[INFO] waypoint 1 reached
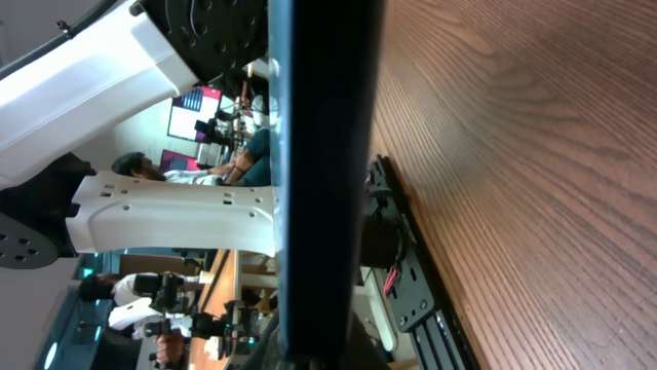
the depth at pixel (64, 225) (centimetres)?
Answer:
28.3 centimeters
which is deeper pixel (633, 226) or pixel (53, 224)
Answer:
pixel (53, 224)
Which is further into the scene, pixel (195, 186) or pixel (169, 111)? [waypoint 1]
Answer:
pixel (169, 111)
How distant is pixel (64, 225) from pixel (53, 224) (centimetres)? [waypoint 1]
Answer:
0.8 centimeters
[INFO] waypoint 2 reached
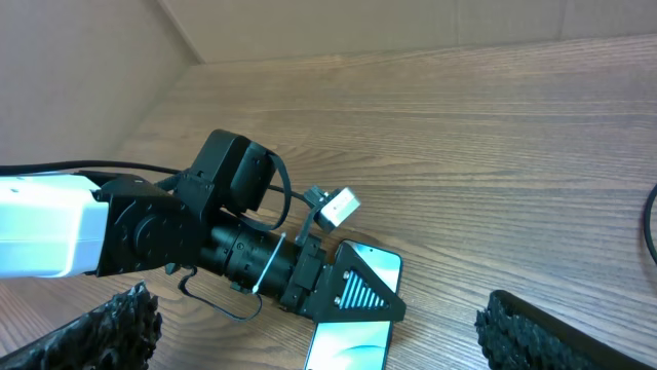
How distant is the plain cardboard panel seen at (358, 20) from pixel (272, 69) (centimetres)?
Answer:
23.6 centimeters
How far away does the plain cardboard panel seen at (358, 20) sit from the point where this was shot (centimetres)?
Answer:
62.2 centimeters
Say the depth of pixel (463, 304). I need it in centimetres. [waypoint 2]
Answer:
33.7 centimeters
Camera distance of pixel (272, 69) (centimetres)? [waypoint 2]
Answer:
76.3 centimeters
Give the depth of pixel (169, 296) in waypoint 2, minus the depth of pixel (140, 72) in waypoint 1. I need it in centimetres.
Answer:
27.5 centimeters
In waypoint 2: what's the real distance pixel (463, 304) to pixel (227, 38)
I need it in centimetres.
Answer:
77.4 centimeters
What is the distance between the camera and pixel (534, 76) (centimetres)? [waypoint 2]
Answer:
47.7 centimeters
